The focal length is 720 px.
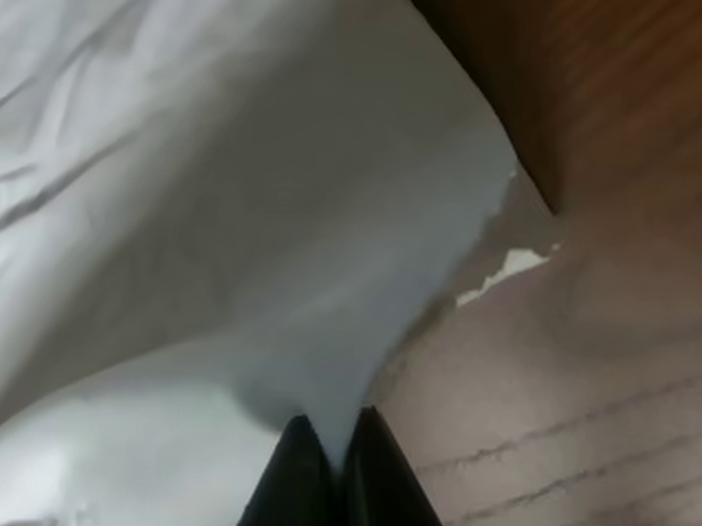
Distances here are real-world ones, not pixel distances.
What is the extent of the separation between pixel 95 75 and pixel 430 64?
13.2cm

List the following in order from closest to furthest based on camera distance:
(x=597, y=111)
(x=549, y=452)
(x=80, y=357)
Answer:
(x=597, y=111), (x=549, y=452), (x=80, y=357)

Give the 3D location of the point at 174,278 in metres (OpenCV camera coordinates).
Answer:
(-0.072, 0.006, 0.292)

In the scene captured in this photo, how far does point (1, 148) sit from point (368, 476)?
0.899 feet

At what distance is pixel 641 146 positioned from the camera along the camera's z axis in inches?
9.21

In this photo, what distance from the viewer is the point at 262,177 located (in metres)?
0.270

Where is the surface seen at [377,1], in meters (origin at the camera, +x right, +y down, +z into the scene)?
(0.009, -0.091, 0.241)

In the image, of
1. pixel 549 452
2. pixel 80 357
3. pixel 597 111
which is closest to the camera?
pixel 597 111

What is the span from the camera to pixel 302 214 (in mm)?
269

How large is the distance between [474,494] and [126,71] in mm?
212

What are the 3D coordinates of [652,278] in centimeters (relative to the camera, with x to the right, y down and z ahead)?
(10.2, 0.5, 24.5)

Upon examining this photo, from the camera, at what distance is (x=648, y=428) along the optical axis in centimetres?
25.9

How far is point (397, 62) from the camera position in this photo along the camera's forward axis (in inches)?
9.68

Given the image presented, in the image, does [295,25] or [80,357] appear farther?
[80,357]

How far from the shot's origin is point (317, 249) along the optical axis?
26.9 cm

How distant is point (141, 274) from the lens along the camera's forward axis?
29.6 cm

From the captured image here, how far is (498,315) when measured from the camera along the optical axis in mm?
261

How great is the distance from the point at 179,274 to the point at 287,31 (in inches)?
4.20

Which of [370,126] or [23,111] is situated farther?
[23,111]

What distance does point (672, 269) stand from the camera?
0.242m

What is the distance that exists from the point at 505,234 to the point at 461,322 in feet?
0.122

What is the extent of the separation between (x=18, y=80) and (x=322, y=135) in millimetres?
132

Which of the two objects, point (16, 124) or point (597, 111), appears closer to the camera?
point (597, 111)
